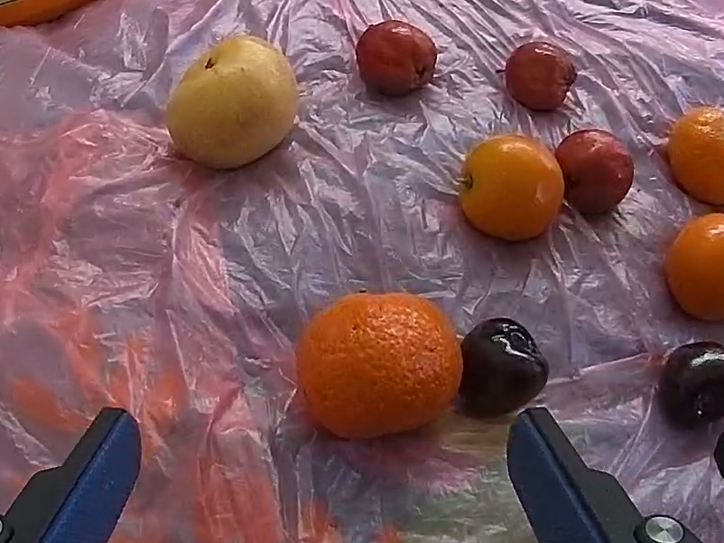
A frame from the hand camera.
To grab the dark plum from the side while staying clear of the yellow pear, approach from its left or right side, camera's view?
Right
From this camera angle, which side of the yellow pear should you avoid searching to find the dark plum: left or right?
Left
